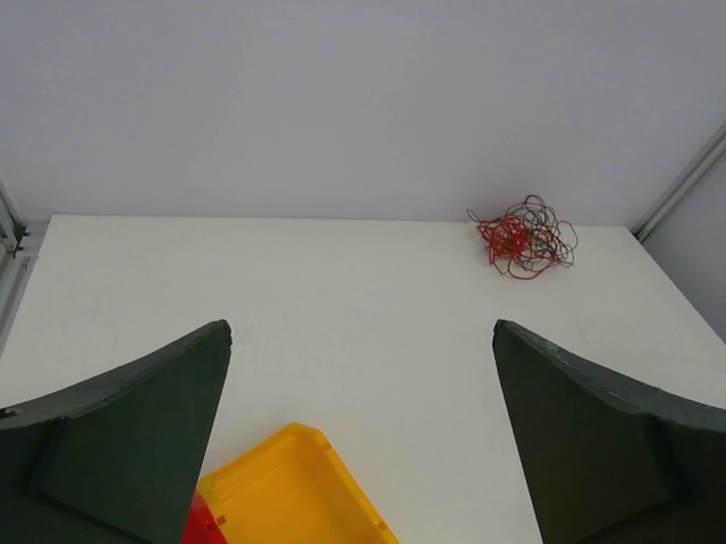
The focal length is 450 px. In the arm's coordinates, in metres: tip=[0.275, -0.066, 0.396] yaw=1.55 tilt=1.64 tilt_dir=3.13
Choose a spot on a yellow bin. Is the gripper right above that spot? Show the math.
Yellow bin: at (288, 492)
Spot straight below the gripper: below the image
Error right in the image: about 0.001 m
Error up in the image: about 0.070 m
Image right, in the arm's axes = (cos(yaw), sin(yaw)) = (cos(1.55), sin(1.55)) = (0.021, 1.000)
Image up, in the arm's axes = (-sin(yaw), cos(yaw)) = (-1.000, 0.021)
Move = error right * image right + error up * image up = 0.001 * (0.021, 1.000) + 0.070 * (-1.000, 0.021) = (-0.070, 0.002) m
New position = tip + move = (0.275, -0.066) + (-0.070, 0.002) = (0.205, -0.064) m
Length of the move = sqrt((-0.070)^2 + 0.002^2) = 0.070 m
Lined up (within 0.02 m)? 0.070 >= 0.02, so no
